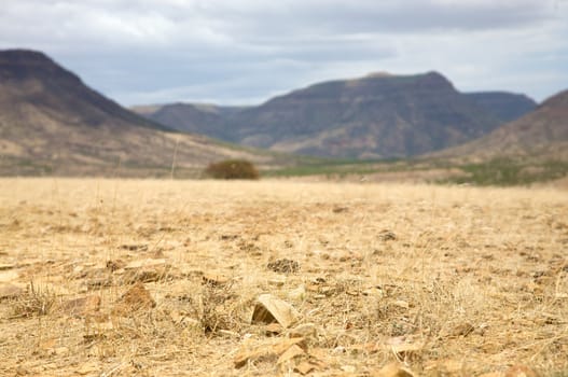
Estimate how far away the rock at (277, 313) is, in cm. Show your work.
Opposite edges: (251, 313), (297, 313)
Physical size: about 32.7 cm
Apparent size = 297 - 251 = 46 px
Focal length: about 560 px
Depth = focal length * physical size / apparent size = 560 * 32.7 / 46 = 398.1 cm
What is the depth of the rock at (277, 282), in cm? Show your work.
Opposite edges: (267, 281), (285, 282)
Physical size: about 15.7 cm
Apparent size = sqrt((285 - 267)^2 + (282 - 281)^2) = 18 px
Depth = focal length * physical size / apparent size = 560 * 15.7 / 18 = 488.4 cm
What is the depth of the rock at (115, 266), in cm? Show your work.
Opposite edges: (105, 265), (124, 266)
Physical size: about 18.5 cm
Apparent size = sqrt((124 - 105)^2 + (266 - 265)^2) = 19 px
Depth = focal length * physical size / apparent size = 560 * 18.5 / 19 = 545.3 cm
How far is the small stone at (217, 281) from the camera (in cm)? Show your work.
Opposite edges: (202, 280), (230, 283)
Physical size: about 24.9 cm
Apparent size = sqrt((230 - 202)^2 + (283 - 280)^2) = 28 px
Depth = focal length * physical size / apparent size = 560 * 24.9 / 28 = 498.0 cm
